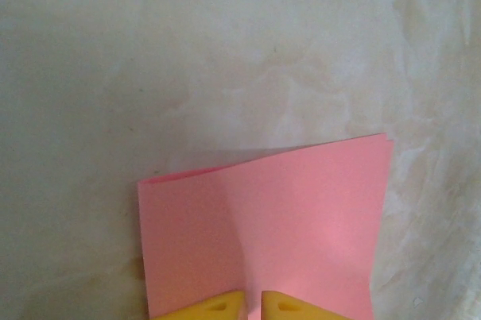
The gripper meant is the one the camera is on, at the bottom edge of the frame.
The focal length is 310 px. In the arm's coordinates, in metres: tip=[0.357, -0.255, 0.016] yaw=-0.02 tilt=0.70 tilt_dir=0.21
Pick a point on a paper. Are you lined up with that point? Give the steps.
Paper: pixel (285, 222)
Where the gripper would land if lowered vertically: (249, 303)
Error right in the picture ≈ 0.013 m
Error up in the picture ≈ 0.023 m
Picture right, in the arm's axes = (cos(yaw), sin(yaw)) = (cos(-0.02), sin(-0.02)) = (1.000, -0.020)
Picture up, in the arm's axes = (-sin(yaw), cos(yaw)) = (0.020, 1.000)
Move = error right · picture right + error up · picture up = 0.013 · (1.000, -0.020) + 0.023 · (0.020, 1.000) = (0.013, 0.023) m
New position = tip + move = (0.357, -0.255) + (0.013, 0.023) = (0.370, -0.232) m
Distance to move = √(0.013² + 0.023²) = 0.026 m
Lined up (within 0.02 m)? 0.026 ≥ 0.02, so no
